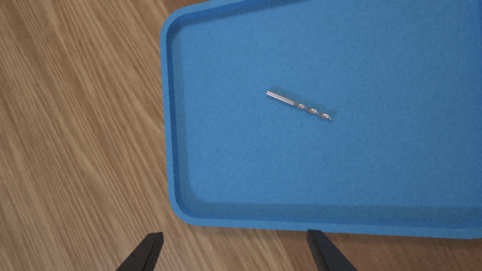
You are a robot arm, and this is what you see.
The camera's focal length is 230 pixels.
How far in the gripper's pointing direction does point (315, 98) lie beyond the fingertips? Tell me briefly. 11.6 centimetres from the fingertips.
Aligning with the tray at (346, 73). Lateral correction? Vertical correction? Tell me briefly. Approximately 9.2 centimetres to the right and 5.4 centimetres up.
Give the end-effector-frame move to the drill bit, all three parts. Use a full sentence. The move is 5.3 centimetres to the right, 2.8 centimetres up and 11.5 centimetres forward.
